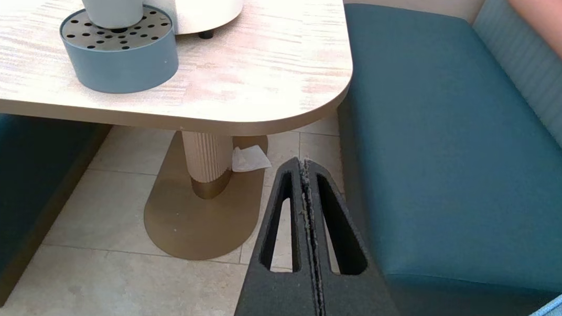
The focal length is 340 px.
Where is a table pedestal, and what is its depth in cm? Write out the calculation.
Position in the image: (197, 227)
Edge pixels: (152, 189), (260, 201)
Span in the image = √((260 - 152)² + (201 - 189)²) = 109 px
Actual span ≈ 37.7 cm
Depth = focal length × actual span / span in the image = 340 × 37.7 / 109 = 117.6 cm
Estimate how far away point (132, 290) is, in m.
0.947
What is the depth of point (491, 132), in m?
0.825
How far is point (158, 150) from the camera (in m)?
1.307
